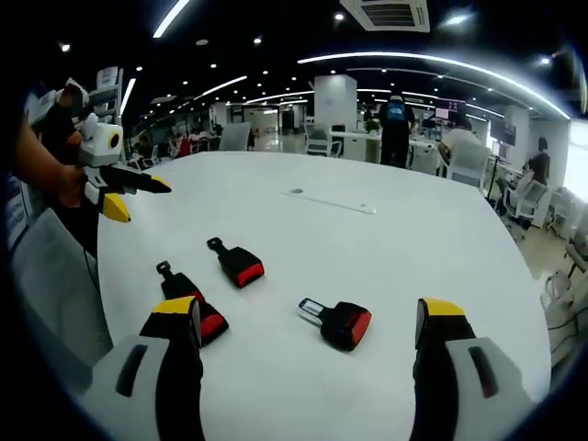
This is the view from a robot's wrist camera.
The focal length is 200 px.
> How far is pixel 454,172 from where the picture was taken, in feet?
around 5.6 ft
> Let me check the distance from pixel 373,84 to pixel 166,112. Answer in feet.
around 22.5 ft
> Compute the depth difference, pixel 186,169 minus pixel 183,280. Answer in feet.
around 2.9 ft
